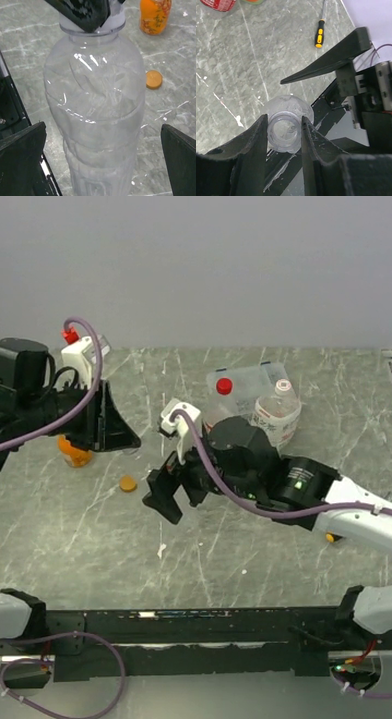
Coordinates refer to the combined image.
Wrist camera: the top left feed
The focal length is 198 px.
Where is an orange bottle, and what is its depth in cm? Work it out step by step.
Position in the image: (154, 16)
Edge pixels: (140, 15), (169, 15)
Apparent size = 169 - 140 = 29 px
Real size ~ 5.8 cm
Distance = focal length * real size / apparent size = 198 * 5.8 / 29 = 39.6 cm
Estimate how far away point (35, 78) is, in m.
0.46
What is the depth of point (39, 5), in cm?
51.4
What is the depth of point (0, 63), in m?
0.48
